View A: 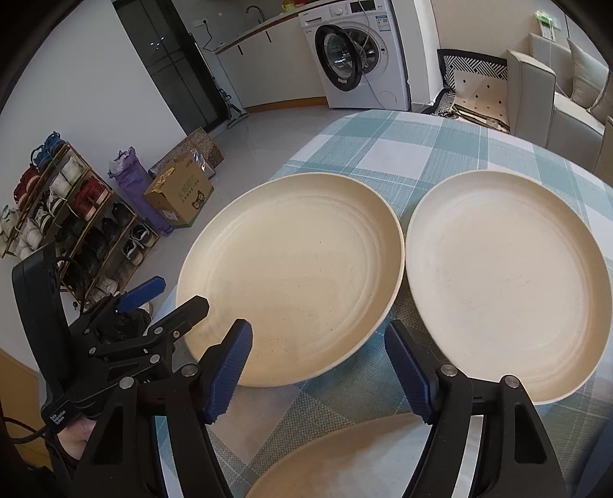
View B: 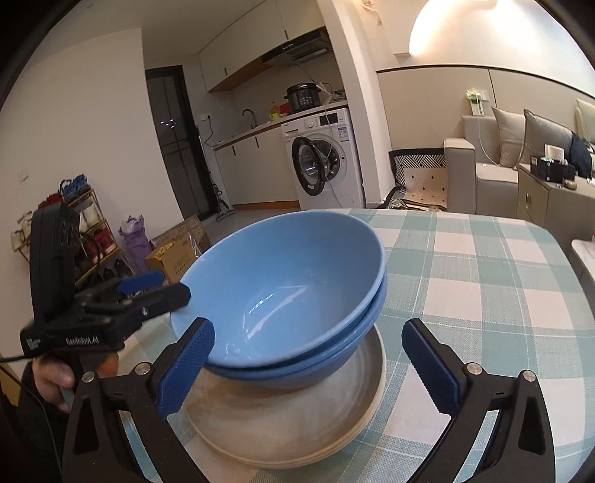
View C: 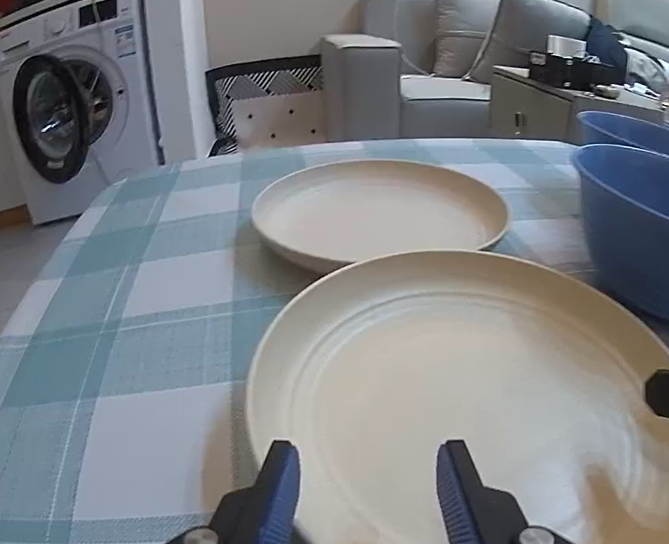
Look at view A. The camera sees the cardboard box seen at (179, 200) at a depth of 103.5 centimetres.
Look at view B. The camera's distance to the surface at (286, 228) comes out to 23.5 centimetres.
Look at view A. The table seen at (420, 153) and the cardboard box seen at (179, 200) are 117.8 centimetres apart.
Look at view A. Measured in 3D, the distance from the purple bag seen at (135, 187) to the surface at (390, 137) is 126.9 centimetres.
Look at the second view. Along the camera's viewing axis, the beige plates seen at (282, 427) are 15.1 centimetres out.
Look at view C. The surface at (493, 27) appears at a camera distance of 150.4 centimetres.
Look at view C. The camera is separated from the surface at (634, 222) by 20.6 centimetres.
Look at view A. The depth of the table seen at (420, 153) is 23.6 centimetres.
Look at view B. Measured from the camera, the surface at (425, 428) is 12.8 centimetres away.
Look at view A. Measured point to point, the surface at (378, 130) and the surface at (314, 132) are 124.4 centimetres apart.
